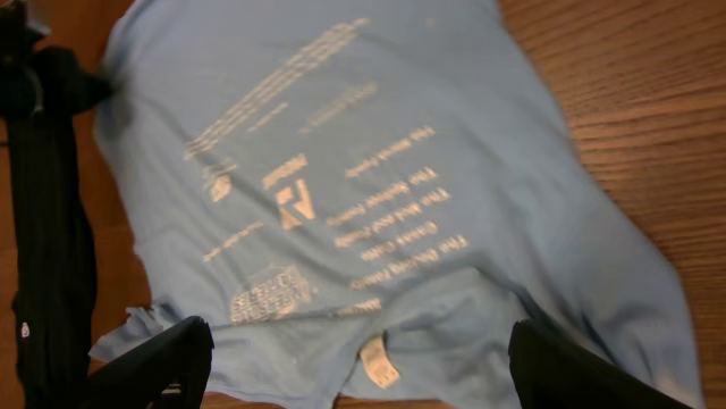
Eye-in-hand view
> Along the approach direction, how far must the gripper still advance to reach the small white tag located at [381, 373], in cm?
about 15.0 cm
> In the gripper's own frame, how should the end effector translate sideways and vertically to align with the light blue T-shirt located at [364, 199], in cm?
right 0.3 cm / down 6.2 cm
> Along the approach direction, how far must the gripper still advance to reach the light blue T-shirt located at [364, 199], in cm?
about 22.7 cm
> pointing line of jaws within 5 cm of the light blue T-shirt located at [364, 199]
no
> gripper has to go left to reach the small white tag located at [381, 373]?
no
